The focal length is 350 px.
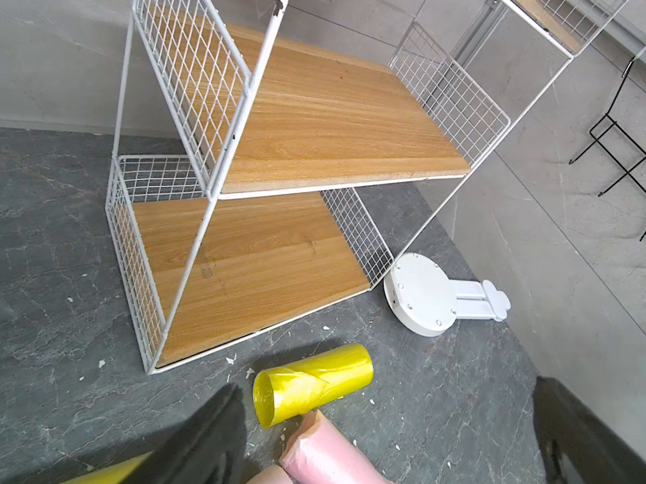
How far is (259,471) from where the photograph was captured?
0.37m

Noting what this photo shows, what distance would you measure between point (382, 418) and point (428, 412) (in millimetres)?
75

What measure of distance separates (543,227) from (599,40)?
0.33 m

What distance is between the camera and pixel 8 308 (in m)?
0.38

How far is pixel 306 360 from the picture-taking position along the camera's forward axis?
40.6 cm

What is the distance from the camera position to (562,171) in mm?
583

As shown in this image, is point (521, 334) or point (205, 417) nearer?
point (205, 417)

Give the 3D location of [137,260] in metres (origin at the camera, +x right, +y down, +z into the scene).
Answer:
(-0.178, 0.015, 0.395)

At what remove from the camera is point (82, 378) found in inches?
14.43

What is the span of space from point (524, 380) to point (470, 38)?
660mm

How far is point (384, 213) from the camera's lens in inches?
27.20

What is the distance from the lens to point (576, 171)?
56.3cm

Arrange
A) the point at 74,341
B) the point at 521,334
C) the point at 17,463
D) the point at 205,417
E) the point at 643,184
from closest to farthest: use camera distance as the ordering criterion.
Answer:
the point at 205,417, the point at 17,463, the point at 74,341, the point at 643,184, the point at 521,334

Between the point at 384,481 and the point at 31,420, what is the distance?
0.30 m

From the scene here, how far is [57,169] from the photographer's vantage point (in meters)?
0.47

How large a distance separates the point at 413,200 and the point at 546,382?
71.9cm

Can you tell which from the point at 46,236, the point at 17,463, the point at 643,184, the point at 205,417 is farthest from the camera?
the point at 643,184

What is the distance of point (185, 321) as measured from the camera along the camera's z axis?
413 mm

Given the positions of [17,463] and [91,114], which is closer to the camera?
[17,463]

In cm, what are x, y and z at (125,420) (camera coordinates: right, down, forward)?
(-16.5, 14.3, 36.0)

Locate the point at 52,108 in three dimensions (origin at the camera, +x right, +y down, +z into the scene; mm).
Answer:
(-337, -164, 510)

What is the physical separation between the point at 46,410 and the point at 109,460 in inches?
2.50

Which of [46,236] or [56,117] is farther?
[56,117]
